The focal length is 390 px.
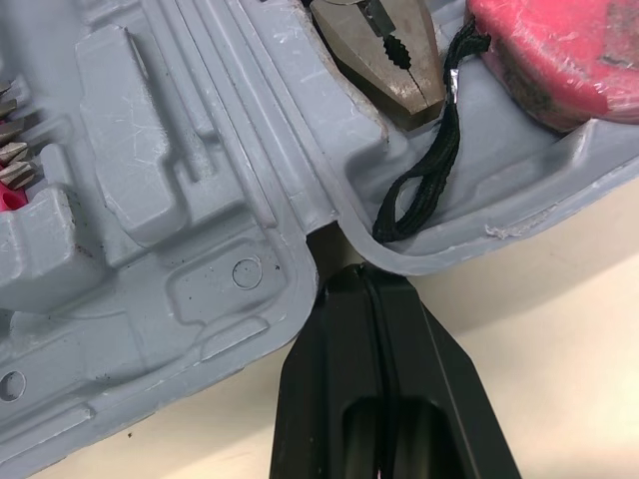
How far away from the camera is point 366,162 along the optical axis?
0.09 m

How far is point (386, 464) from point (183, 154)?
83 millimetres

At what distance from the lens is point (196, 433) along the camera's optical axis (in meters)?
0.10

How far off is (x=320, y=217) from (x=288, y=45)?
50 mm

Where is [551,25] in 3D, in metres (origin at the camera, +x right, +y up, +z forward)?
(0.052, 0.050, 0.089)

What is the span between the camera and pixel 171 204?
9.6 centimetres

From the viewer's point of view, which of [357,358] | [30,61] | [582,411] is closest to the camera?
[357,358]

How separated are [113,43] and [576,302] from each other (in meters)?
0.14

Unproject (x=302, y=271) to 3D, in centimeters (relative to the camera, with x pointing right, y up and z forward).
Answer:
(-0.4, -0.6, 8.1)

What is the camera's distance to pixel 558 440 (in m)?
0.08

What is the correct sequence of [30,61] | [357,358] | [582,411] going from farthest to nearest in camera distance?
[30,61], [582,411], [357,358]

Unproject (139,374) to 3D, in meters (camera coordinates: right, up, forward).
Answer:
(-0.046, -0.033, 0.098)

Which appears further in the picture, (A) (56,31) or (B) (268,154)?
(A) (56,31)

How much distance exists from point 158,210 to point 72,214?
23mm

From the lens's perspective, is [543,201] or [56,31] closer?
[543,201]

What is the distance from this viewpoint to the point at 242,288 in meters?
0.10

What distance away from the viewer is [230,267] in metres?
0.10

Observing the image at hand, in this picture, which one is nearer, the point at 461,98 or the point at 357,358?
the point at 357,358

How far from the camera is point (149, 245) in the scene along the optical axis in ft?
0.32

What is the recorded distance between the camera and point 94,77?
0.356ft

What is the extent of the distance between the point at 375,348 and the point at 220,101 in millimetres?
71

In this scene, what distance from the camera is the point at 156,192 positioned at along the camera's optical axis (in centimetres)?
9.8

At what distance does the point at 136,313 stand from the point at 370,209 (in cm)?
6.6
